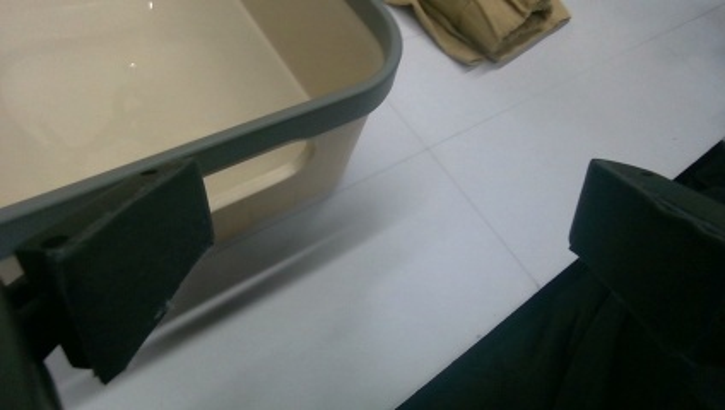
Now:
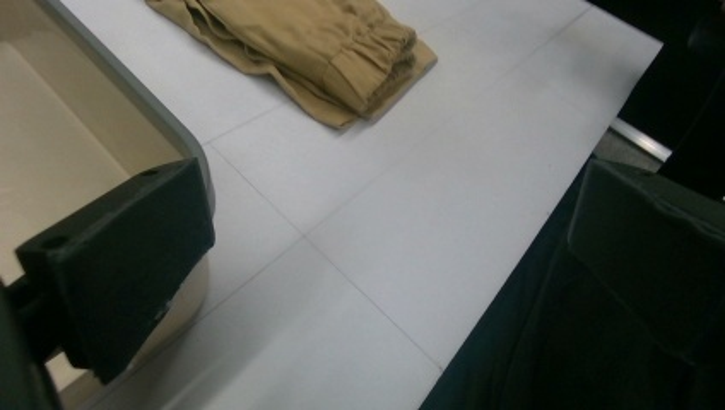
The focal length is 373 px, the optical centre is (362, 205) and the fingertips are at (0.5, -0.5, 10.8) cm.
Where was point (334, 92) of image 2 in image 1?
[469, 29]
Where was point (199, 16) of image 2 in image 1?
out of view
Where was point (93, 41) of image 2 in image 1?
out of view
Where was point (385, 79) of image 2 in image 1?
[521, 24]
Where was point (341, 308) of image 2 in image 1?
[453, 214]
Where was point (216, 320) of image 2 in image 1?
[348, 196]
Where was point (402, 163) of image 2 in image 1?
[523, 106]
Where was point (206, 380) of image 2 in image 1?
[336, 239]
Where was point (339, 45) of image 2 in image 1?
out of view
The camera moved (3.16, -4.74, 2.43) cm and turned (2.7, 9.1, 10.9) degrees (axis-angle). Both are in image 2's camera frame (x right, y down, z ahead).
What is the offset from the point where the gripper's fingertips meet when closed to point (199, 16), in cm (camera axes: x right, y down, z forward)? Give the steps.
In image 1: out of view, so can't triangulate
Estimated depth ~ 29.1 cm
Right of the camera ~ -12.9 cm
Down from the camera ~ -15.0 cm
From the fingertips = (right, down, depth) - fingertips = (-12.9, -15.0, 29.1) - (0.5, -0.5, 10.8) = (-13.4, -14.5, 18.3) cm
Would closing now pinch that exact spot? no
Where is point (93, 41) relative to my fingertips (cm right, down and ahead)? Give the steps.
In image 1: out of view, so can't triangulate
Estimated depth ~ 14.8 cm
Right of the camera ~ -10.8 cm
Down from the camera ~ -6.6 cm
From the fingertips = (right, down, depth) - fingertips = (-10.8, -6.6, 14.8) - (0.5, -0.5, 10.8) = (-11.3, -6.1, 4.0) cm
Would closing now pinch that exact spot? no
